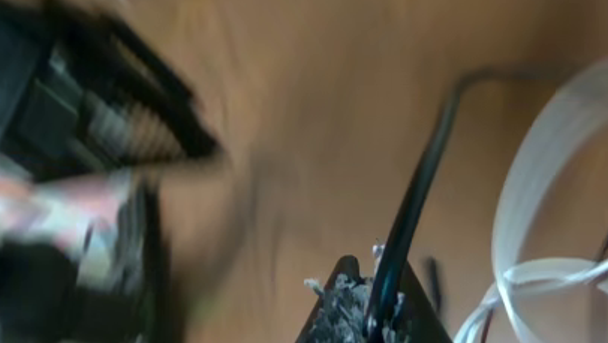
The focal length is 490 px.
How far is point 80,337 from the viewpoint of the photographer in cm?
48.2

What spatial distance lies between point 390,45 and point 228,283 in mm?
260

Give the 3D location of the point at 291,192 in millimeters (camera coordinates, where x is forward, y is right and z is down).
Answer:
(443, -10, 18)

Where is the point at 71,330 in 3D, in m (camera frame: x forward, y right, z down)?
(0.475, -0.207, 0.141)

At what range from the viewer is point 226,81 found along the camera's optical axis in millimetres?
631

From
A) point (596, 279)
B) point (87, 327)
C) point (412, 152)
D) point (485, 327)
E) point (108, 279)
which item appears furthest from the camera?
point (108, 279)

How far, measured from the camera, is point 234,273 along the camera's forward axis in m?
0.46

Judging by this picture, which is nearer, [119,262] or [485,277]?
[485,277]

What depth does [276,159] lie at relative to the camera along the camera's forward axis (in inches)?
18.86

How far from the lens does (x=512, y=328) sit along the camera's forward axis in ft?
0.83

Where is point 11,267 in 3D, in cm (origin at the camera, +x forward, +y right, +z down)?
(43.6, -23.9, 7.8)

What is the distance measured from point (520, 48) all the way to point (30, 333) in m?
0.45

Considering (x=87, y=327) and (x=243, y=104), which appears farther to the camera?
(x=243, y=104)

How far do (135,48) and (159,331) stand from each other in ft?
1.02

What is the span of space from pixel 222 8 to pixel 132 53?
19.70 inches

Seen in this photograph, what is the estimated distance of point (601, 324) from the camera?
0.730ft

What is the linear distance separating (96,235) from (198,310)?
20.0 cm

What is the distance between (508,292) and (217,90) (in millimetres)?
472

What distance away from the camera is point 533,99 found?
0.29 m

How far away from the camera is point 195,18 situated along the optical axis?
32.03 inches

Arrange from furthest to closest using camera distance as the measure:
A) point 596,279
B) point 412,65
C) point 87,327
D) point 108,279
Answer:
point 108,279 > point 87,327 > point 412,65 > point 596,279

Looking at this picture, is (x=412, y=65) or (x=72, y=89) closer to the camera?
(x=72, y=89)

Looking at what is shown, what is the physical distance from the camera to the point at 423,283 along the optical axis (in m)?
0.31
